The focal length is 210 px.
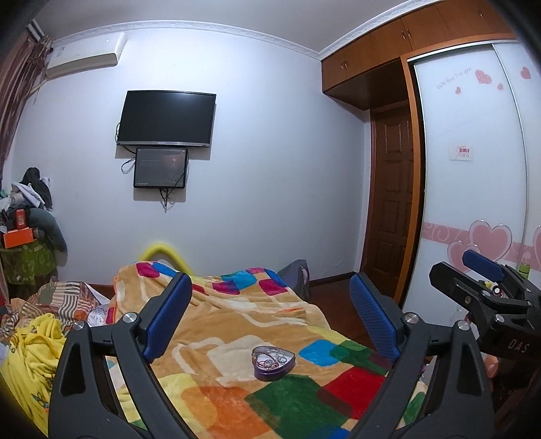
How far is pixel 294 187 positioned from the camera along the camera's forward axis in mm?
1841

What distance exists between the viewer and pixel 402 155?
1.705 m

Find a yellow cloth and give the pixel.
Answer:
[30,358]

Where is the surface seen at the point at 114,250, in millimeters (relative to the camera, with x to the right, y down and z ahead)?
(-1213, 255, 1270)

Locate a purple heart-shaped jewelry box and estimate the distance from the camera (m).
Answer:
(273, 363), 0.382 m

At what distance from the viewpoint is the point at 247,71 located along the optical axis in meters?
1.499

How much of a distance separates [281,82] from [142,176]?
1.456m

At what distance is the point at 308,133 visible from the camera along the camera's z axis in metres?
1.831

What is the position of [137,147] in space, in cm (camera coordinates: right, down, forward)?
(-94.9, -49.9, 120.3)

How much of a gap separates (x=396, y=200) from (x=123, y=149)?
8.056ft

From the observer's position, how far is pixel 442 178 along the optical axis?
89.2 cm

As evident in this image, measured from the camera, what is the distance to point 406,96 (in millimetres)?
1449

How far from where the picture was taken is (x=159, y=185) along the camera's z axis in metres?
1.308

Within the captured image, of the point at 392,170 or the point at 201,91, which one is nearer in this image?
the point at 201,91

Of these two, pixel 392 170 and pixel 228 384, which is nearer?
pixel 228 384

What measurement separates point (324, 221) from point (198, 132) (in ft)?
4.647

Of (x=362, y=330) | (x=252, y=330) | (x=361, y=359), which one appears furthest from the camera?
(x=362, y=330)

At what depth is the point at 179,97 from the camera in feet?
4.132

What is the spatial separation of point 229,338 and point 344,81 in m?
2.048
